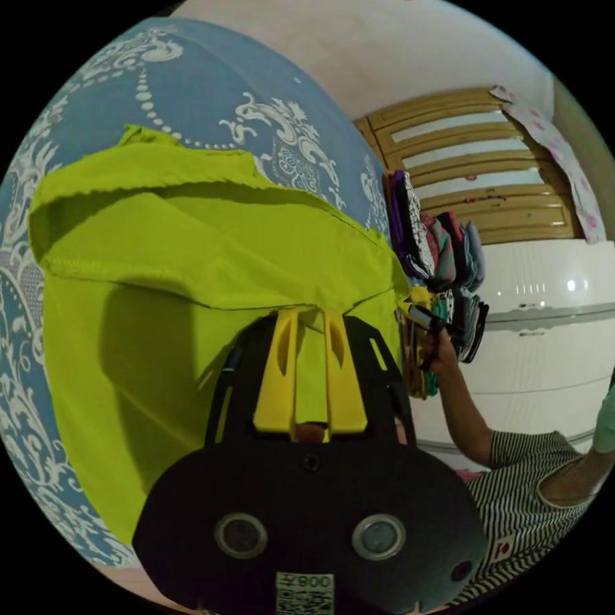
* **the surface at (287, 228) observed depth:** 23 cm
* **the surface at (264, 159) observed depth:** 22 cm
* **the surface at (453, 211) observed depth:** 125 cm
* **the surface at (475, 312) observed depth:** 89 cm
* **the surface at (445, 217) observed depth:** 96 cm
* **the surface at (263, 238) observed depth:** 20 cm
